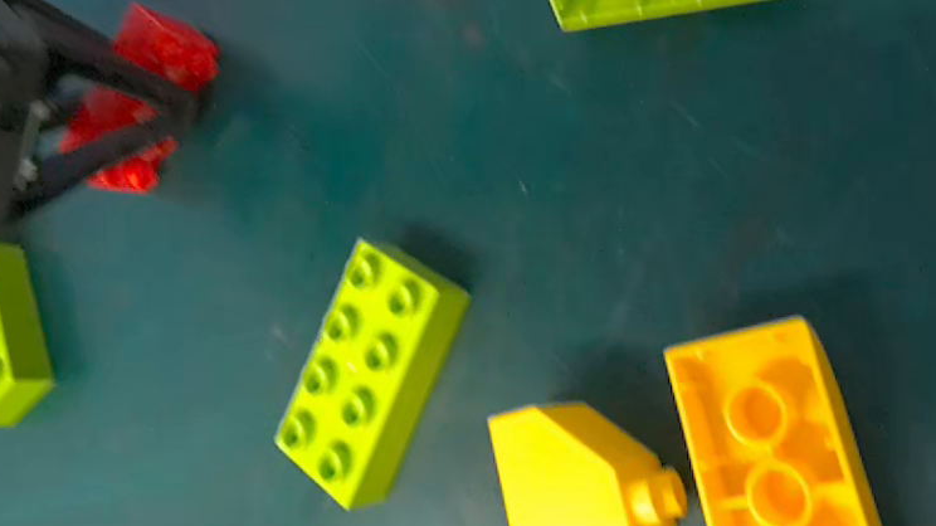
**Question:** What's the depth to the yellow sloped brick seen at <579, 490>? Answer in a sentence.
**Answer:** The yellow sloped brick seen at <579, 490> is at a depth of 192 millimetres.

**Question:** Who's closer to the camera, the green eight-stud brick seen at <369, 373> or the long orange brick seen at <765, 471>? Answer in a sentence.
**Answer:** Of the green eight-stud brick seen at <369, 373> and the long orange brick seen at <765, 471>, the shallower in depth is the long orange brick.

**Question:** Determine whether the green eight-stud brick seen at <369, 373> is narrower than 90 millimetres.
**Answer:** yes

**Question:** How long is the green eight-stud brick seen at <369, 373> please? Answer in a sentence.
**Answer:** The estimate for the length of the green eight-stud brick seen at <369, 373> is 67 millimetres.

